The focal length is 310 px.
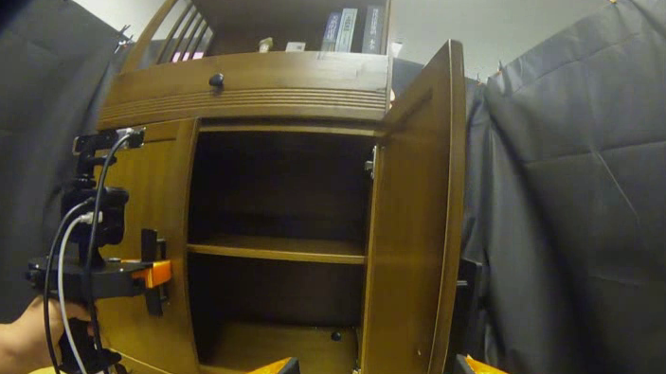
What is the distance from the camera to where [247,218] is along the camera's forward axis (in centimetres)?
79.0

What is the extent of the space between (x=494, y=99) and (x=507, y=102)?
0.104 m

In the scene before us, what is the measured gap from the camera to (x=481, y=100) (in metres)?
1.276

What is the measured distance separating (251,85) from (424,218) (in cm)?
39.5

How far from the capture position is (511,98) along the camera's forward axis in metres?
1.033

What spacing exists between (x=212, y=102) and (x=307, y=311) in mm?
691

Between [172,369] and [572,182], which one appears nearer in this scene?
[172,369]

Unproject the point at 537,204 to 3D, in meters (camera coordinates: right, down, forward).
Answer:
(0.654, 0.039, 0.820)

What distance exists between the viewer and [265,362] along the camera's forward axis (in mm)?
569

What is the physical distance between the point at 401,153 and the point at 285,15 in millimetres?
774

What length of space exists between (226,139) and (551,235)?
92.2 centimetres

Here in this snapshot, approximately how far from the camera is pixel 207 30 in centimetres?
82.5

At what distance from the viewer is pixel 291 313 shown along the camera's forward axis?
829mm

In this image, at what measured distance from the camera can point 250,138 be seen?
527 mm

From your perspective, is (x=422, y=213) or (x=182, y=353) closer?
(x=422, y=213)

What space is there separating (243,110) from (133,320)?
0.469 m

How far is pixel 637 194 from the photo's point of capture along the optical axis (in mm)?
469

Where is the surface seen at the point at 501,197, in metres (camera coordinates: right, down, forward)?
(0.609, 0.025, 0.986)

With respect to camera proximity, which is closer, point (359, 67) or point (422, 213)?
point (422, 213)

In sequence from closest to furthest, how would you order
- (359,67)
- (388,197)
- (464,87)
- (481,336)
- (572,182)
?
(464,87), (388,197), (359,67), (572,182), (481,336)

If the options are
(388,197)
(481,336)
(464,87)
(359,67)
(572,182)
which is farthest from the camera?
(481,336)

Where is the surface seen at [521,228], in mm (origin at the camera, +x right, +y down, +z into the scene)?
(628, 140, 868)

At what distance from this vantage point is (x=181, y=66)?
0.491 metres
